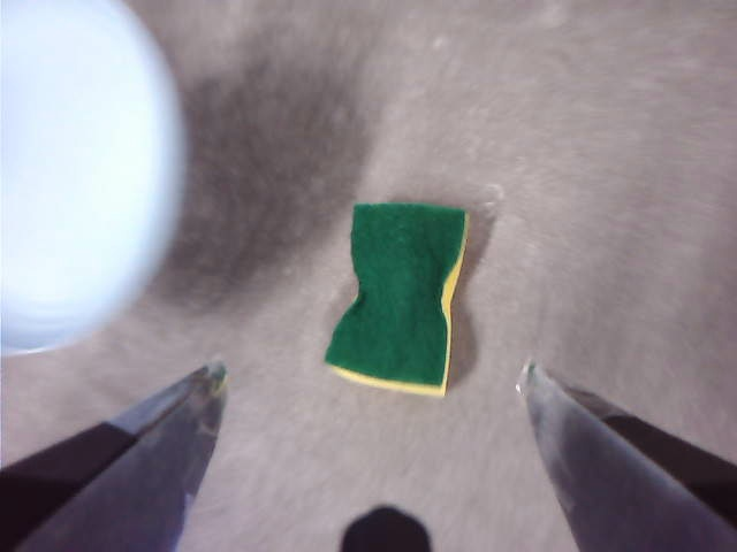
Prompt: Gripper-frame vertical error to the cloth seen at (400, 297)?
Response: 4.1 centimeters down

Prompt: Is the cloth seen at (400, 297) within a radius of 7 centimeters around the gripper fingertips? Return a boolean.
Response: false

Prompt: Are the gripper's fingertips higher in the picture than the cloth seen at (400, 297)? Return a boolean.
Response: false

